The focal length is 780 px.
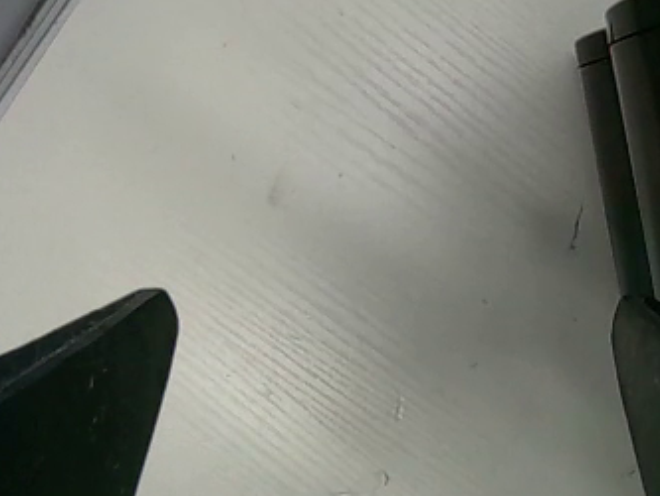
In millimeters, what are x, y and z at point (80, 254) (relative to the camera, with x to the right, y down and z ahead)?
(-91, 2, 298)

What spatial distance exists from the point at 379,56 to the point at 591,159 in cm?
8.2

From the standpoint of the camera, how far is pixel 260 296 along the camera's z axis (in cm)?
28.7

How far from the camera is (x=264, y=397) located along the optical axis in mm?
292

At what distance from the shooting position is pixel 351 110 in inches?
10.78

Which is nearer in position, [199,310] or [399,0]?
[399,0]

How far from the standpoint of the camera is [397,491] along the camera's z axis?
0.287m

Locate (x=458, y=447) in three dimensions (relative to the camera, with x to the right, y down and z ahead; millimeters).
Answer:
(47, 72, 281)

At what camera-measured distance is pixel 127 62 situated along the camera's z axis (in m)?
0.287

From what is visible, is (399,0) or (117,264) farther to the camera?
(117,264)

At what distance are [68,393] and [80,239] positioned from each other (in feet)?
0.642

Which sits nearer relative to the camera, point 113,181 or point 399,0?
point 399,0

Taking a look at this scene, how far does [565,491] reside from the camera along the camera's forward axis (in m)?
0.275

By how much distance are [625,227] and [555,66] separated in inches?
3.02

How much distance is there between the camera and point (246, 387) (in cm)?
29.2

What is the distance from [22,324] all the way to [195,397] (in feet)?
0.233

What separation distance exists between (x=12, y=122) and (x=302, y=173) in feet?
0.360

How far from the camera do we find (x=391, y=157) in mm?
273

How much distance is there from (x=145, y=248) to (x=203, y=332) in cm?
3.7

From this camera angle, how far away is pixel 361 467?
0.288m

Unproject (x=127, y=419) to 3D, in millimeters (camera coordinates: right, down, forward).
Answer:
(-33, 28, 133)
